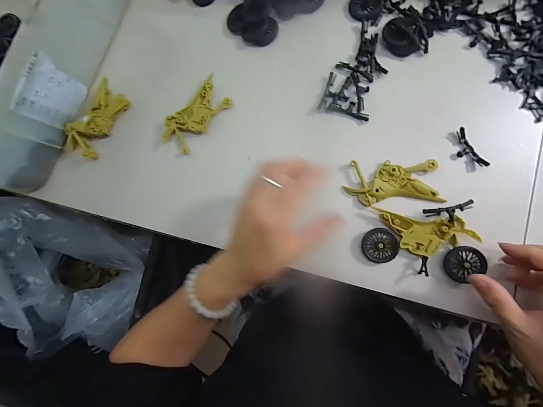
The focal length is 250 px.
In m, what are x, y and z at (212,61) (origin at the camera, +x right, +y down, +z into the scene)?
(-0.080, -0.192, 0.334)

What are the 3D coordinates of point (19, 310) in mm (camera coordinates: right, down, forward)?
(-421, 179, 412)

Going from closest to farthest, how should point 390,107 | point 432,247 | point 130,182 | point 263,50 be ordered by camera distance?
point 432,247 < point 390,107 < point 263,50 < point 130,182

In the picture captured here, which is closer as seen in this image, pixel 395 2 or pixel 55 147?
pixel 395 2

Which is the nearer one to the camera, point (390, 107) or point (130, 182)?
point (390, 107)

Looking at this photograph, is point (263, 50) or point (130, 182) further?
point (130, 182)

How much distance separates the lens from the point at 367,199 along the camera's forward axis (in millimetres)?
280

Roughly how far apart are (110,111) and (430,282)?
17.65 inches

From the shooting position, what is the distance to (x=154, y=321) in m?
0.279

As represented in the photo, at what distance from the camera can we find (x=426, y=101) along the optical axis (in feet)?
0.952

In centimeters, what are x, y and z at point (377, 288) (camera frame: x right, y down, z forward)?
(11.9, 9.5, 27.7)

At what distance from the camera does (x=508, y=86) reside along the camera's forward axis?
0.277 m

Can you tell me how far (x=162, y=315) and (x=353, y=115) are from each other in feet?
1.064

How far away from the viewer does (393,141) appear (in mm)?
288

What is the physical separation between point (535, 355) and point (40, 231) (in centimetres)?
60.8

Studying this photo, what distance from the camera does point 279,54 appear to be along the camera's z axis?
1.059 ft

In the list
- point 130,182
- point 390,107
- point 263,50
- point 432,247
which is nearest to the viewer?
point 432,247

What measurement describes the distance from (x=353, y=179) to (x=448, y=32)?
205 mm

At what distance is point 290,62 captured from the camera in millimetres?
320

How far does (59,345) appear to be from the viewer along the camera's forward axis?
61.4 cm

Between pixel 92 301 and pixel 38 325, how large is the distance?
0.805ft

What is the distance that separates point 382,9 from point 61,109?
42.4 centimetres

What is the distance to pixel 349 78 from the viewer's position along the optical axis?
0.988ft
